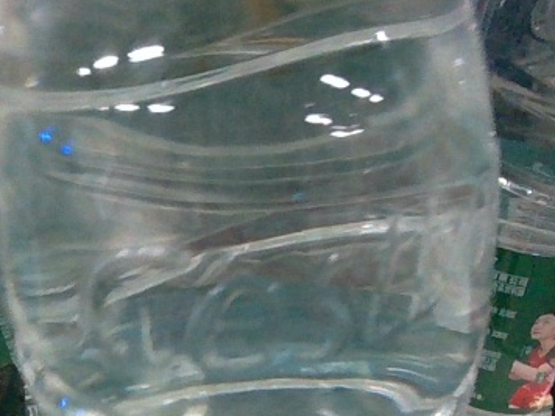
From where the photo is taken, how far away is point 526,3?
123 millimetres

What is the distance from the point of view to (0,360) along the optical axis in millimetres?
142

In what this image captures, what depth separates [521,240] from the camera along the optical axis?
0.14 meters

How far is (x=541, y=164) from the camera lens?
0.431 feet

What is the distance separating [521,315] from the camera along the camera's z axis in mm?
149

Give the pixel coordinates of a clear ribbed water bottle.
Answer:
(237, 242)

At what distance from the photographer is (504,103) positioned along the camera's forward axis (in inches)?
5.16
